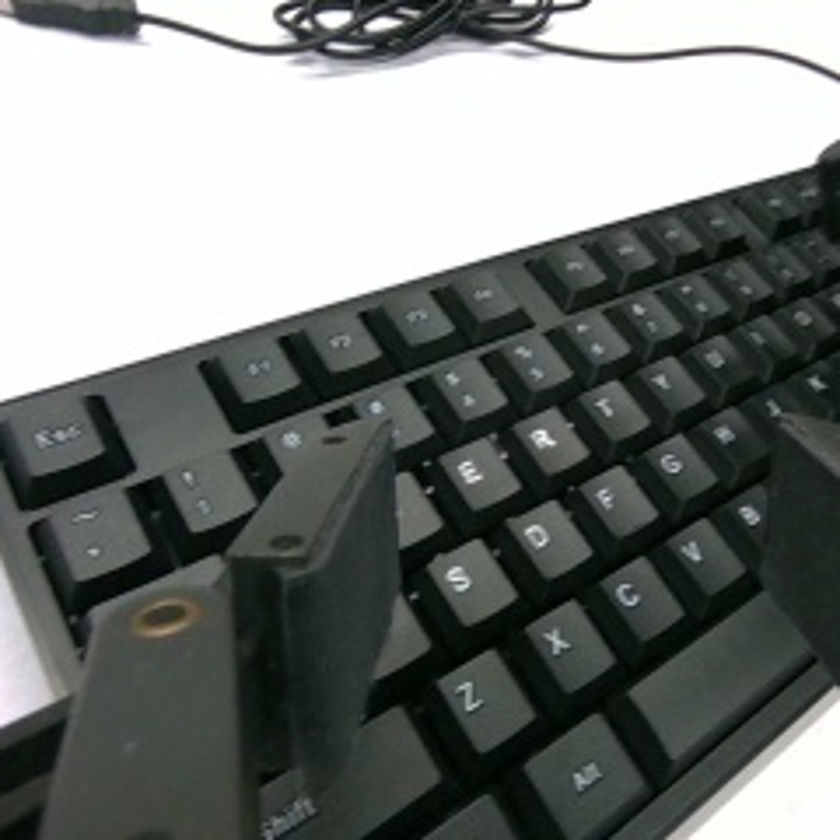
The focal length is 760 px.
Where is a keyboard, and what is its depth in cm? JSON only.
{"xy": [582, 369], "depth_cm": 18.2}
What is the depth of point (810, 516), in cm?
9.3
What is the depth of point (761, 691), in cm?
14.7
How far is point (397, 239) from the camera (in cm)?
22.1
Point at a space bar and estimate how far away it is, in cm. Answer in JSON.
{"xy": [677, 712], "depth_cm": 13.9}
